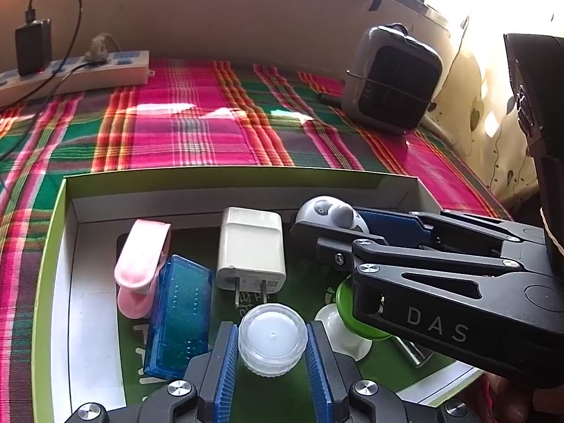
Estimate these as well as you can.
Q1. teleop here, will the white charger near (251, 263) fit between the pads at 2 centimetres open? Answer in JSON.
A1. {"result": false}

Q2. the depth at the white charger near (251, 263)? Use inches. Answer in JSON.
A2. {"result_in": 5.6}

